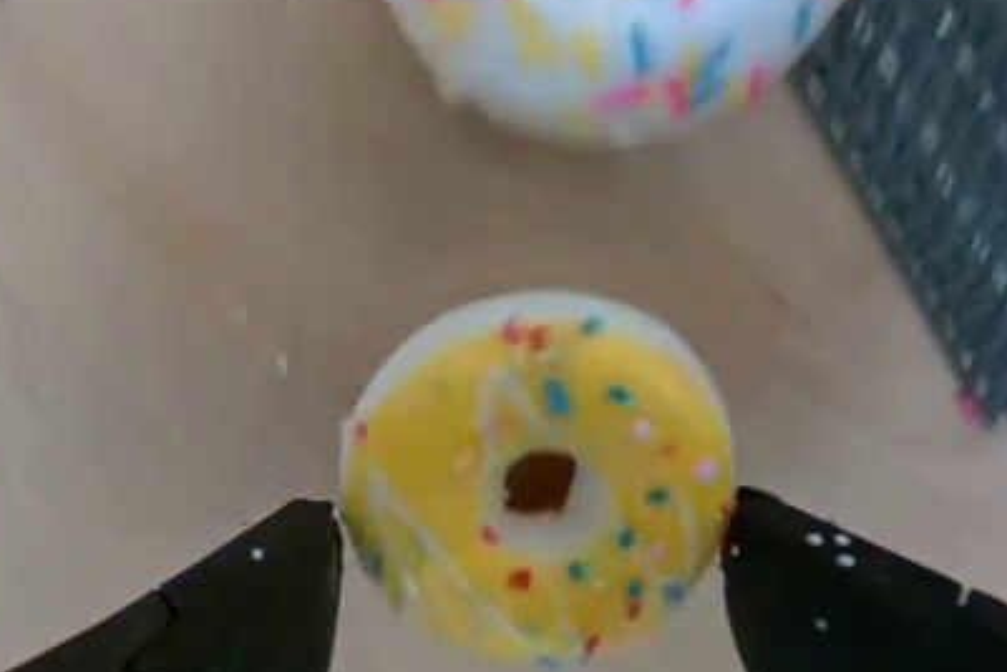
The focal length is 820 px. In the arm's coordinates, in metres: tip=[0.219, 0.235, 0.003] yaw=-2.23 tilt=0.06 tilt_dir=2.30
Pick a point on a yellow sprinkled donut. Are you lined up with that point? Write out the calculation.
Yellow sprinkled donut: pixel (540, 476)
Where the gripper would land: (530, 519)
Gap right in the picture: about 0.000 m
Gap up in the picture: about 0.011 m
Picture right, in the arm's axes = (cos(yaw), sin(yaw)) = (cos(-2.23), sin(-2.23)) = (-0.612, -0.790)
Picture up, in the arm's axes = (-sin(yaw), cos(yaw)) = (0.790, -0.612)
Move = gap right * picture right + gap up * picture up = 0.000 * (-0.612, -0.790) + 0.011 * (0.790, -0.612) = (0.009, -0.007) m
New position = tip + move = (0.219, 0.235) + (0.009, -0.007) = (0.228, 0.228) m
Length of the move = sqrt(0.009^2 + (-0.007)^2) = 0.011 m
Lined up (within 0.02 m)? 0.011 < 0.02, so yes
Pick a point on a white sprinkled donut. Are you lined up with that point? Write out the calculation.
White sprinkled donut: pixel (613, 13)
Where the gripper would land: (530, 519)
Gap right in the picture: about 0.004 m
Gap up in the picture: about 0.062 m
Picture right, in the arm's axes = (cos(yaw), sin(yaw)) = (cos(-2.23), sin(-2.23)) = (-0.612, -0.790)
Picture up, in the arm's axes = (-sin(yaw), cos(yaw)) = (0.790, -0.612)
Move = gap right * picture right + gap up * picture up = 0.004 * (-0.612, -0.790) + 0.062 * (0.790, -0.612) = (0.047, -0.041) m
New position = tip + move = (0.219, 0.235) + (0.047, -0.041) = (0.266, 0.194) m
Length of the move = sqrt(0.047^2 + (-0.041)^2) = 0.062 m
Lined up (within 0.02 m)? 0.062 >= 0.02, so no
